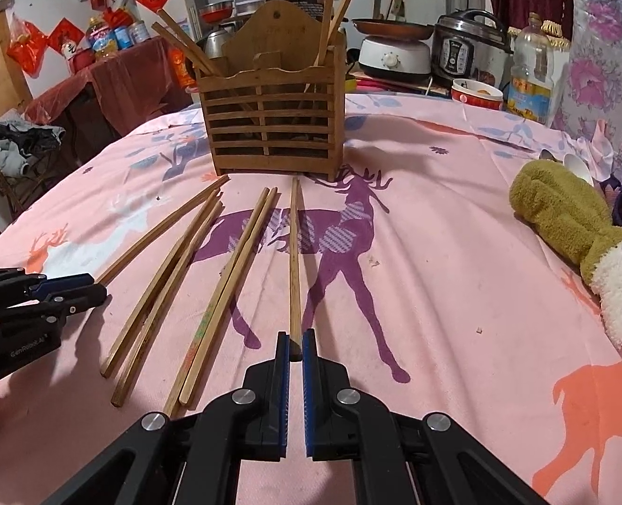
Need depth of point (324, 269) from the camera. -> 7.6 inches.
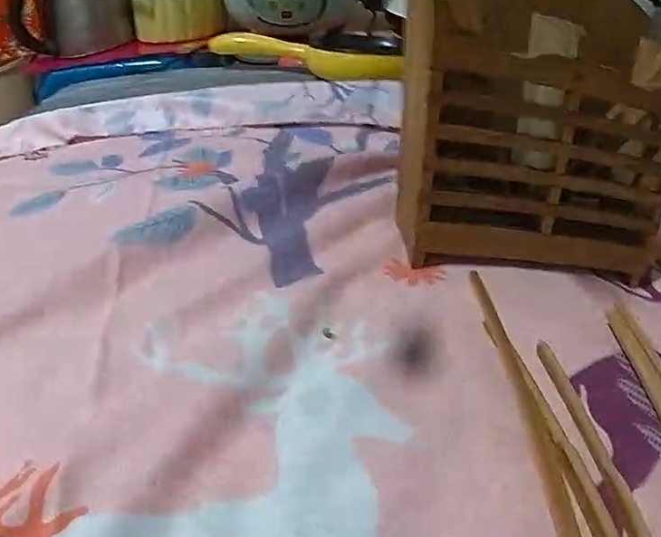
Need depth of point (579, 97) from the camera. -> 9.5 inches.
